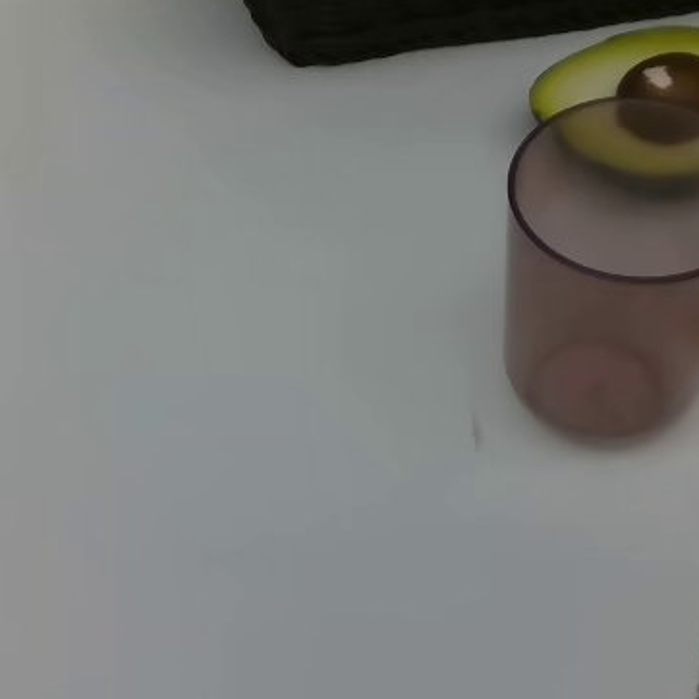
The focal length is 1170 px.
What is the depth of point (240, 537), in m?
0.360
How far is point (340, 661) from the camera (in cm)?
33.6
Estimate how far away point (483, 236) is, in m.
0.425
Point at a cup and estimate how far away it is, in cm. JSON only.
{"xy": [632, 279], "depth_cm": 29.5}
